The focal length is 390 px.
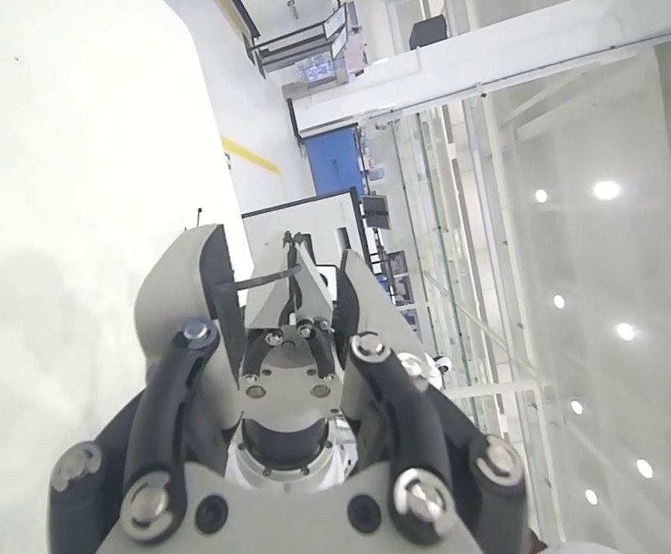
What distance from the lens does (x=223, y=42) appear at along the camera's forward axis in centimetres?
234.6

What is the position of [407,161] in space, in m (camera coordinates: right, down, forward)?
(0.961, -1.564, 5.040)

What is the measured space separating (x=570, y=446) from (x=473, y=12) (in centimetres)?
502.9

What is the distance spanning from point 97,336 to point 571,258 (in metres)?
4.510

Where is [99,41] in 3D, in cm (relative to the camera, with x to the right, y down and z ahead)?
(-25.0, -25.0, 34.2)

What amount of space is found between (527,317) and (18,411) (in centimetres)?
530.6

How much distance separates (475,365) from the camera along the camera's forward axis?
5.495 metres

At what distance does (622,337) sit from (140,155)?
14.195ft

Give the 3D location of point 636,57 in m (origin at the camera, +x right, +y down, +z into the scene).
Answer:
(2.220, -1.639, 2.859)

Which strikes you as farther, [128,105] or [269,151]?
[269,151]

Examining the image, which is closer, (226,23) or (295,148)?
(226,23)

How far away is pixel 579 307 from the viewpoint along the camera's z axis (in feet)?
13.281

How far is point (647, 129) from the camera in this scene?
115.39 inches

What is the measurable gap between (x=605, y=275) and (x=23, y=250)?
14.190 feet

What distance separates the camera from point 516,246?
473.5 centimetres

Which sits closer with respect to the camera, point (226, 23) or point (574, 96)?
point (226, 23)

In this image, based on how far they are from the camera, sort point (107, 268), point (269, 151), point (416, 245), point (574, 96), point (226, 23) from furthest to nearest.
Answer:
1. point (416, 245)
2. point (574, 96)
3. point (269, 151)
4. point (226, 23)
5. point (107, 268)

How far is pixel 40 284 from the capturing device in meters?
0.238

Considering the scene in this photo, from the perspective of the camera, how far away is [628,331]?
355.7cm

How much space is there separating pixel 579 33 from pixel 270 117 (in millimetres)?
2405

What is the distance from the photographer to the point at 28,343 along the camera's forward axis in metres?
0.223

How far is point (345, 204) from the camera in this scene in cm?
118.3

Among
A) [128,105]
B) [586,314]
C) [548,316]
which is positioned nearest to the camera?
[128,105]
